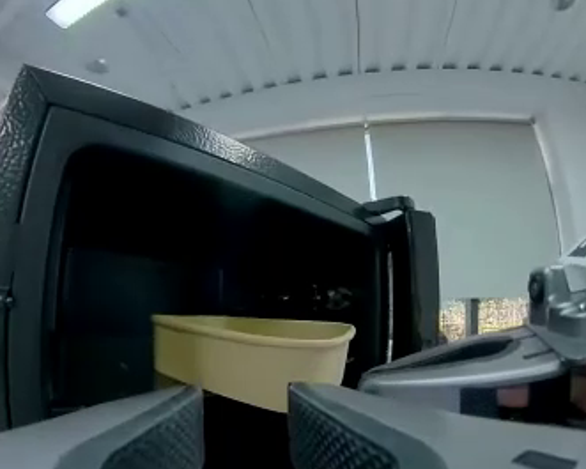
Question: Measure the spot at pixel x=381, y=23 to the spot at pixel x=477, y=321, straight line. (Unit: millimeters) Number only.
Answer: 2275

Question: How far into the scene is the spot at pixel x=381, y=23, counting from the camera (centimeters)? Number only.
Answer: 165.5

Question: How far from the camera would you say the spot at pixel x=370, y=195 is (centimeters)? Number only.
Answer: 211.3

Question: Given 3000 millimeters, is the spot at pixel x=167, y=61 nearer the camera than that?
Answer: Yes

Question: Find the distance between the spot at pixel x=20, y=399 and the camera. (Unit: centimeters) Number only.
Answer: 6.0

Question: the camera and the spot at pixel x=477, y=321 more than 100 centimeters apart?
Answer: Yes

